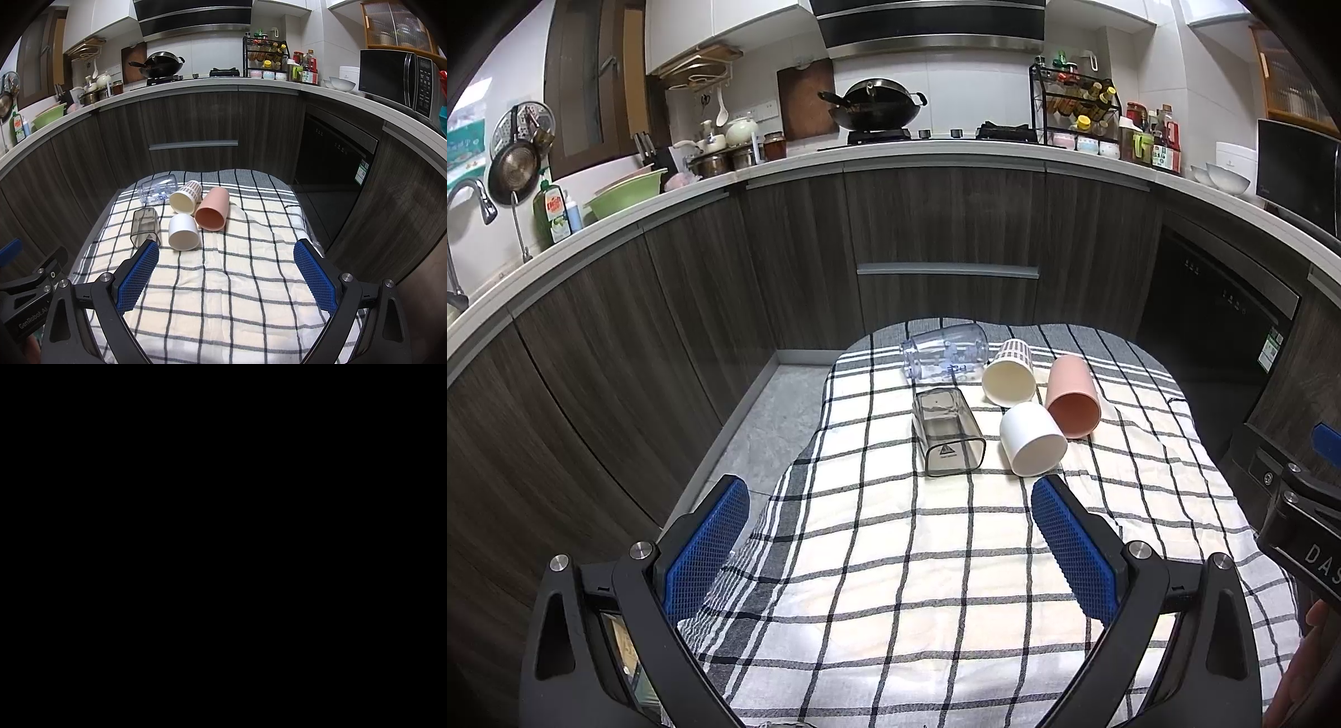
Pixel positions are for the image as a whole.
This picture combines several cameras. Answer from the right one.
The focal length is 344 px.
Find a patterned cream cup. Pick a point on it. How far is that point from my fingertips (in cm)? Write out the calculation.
Where the fingertips would meet: pixel (889, 469), depth ≈ 13.1 cm
Patterned cream cup: pixel (1011, 372), depth ≈ 42.4 cm
Forward = object depth − fingertip depth = 42.4 − 13.1 = 29.3 cm
Right of the fingertips ≈ 15.5 cm
Down from the fingertips ≈ -4.6 cm
Total distance = √(forward² + right² + down²) = √(29.3² + 15.5² + (-4.6)²) = 33.5 cm
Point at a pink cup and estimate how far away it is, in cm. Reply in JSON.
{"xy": [1072, 395], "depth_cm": 38.3}
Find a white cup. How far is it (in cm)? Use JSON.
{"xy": [1034, 440], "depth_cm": 32.4}
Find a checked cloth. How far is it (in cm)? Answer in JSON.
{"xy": [951, 560], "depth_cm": 29.1}
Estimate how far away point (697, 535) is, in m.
0.073
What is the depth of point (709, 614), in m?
0.242
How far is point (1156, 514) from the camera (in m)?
0.282
